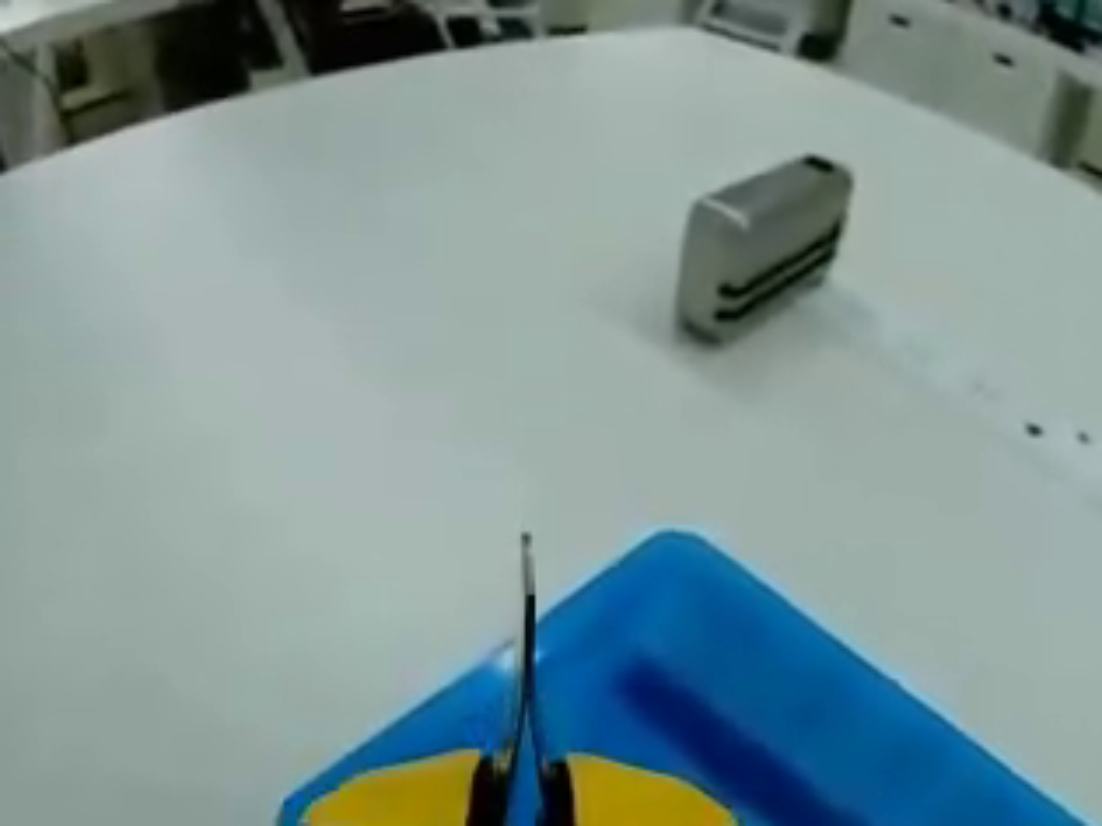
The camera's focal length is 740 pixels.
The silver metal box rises 2.7 inches from the table.
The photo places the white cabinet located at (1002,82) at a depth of 71.7 inches.
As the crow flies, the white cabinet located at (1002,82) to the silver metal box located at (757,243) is 89.9 inches.
